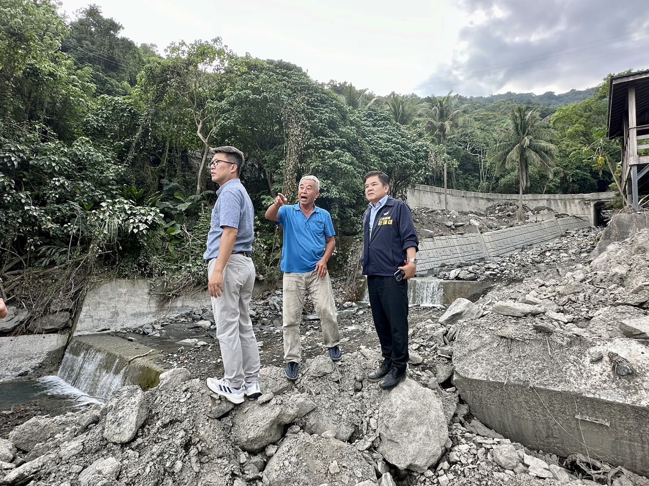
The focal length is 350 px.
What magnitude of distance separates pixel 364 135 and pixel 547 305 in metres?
13.2

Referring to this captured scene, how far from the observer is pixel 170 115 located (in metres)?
12.8

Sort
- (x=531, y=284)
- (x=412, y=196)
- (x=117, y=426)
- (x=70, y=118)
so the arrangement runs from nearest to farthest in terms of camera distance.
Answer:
(x=117, y=426), (x=531, y=284), (x=70, y=118), (x=412, y=196)

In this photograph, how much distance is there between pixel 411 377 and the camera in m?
3.30

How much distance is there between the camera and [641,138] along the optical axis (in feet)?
36.4

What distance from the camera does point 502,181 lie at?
32.9 m

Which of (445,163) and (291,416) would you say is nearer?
(291,416)

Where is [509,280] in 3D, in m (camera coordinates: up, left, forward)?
(-1.15, -5.58, 10.45)

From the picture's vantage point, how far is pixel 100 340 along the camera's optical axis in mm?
7004

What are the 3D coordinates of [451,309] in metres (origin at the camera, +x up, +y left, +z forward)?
(-0.93, -1.79, 4.88)

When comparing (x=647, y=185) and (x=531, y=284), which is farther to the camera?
(x=647, y=185)

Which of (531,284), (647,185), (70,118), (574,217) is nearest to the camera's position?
(531,284)

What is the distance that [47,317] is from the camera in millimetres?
7461

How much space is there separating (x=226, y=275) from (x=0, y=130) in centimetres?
889

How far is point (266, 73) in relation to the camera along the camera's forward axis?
12625 mm

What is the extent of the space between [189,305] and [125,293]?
149 cm

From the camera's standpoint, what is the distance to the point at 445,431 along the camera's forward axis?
9.04 feet

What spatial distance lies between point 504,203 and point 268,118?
84.4 ft

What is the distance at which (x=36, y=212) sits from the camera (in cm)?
756

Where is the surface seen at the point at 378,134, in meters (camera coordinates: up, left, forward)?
(5.27, -2.65, 16.86)

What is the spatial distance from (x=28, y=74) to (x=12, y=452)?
10565 mm

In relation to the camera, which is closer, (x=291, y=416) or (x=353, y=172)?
(x=291, y=416)

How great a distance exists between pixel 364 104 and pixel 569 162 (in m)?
18.9
